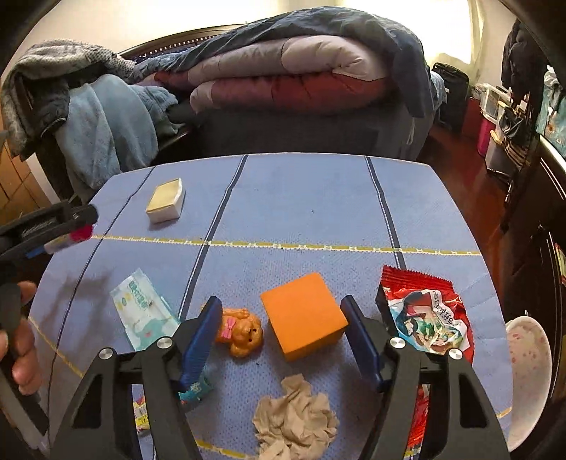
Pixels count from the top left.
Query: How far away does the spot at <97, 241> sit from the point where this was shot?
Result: Close to 0.21 m.
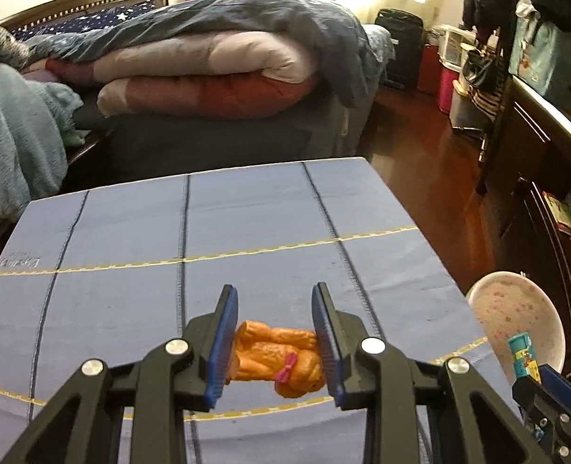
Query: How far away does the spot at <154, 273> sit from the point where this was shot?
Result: Close to 0.27 m.
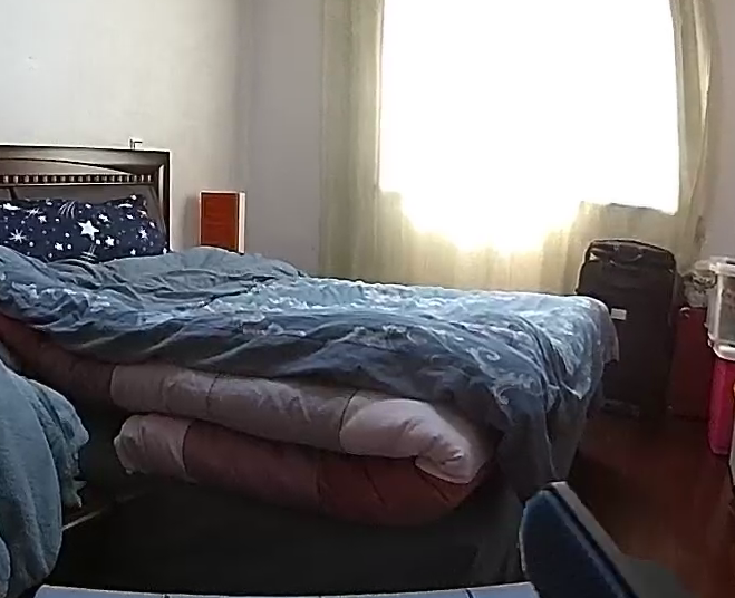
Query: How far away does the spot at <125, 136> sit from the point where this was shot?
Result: Close to 2.99 m.
